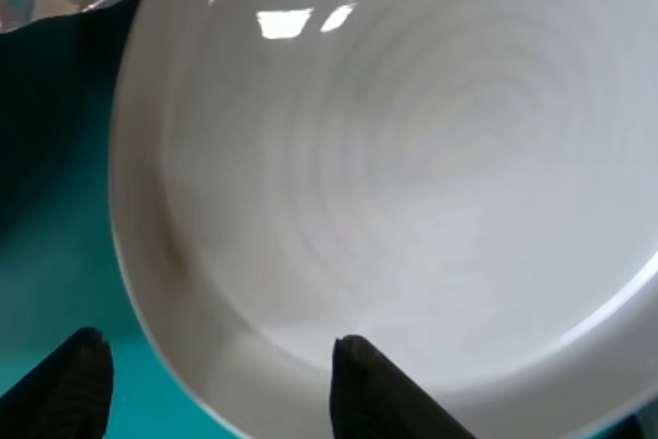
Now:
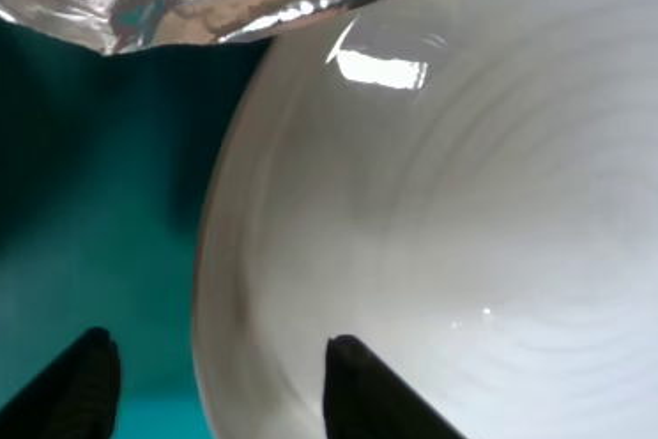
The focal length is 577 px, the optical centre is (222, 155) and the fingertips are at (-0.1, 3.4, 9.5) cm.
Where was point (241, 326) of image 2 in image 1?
[179, 272]
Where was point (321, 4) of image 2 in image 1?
out of view
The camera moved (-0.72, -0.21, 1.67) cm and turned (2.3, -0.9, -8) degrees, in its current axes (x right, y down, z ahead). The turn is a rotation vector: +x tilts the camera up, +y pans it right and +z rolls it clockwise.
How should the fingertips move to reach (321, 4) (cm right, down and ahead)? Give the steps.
Match in image 1: out of view, so can't triangulate
Estimated depth ≈ 7.9 cm
Right of the camera = (x − centre x) × depth ÷ focal length = (321 − 222) × 7.9 ÷ 577 = 1.4 cm
Down from the camera = (y − centre y) × depth ÷ focal length = (4 − 155) × 7.9 ÷ 577 = -2.1 cm
From the fingertips = (right, down, depth) − fingertips = (1.4, -2.1, 7.9) − (-0.1, 3.4, 9.5) = (1.5, -5.5, -1.6) cm
Between the fingers? no
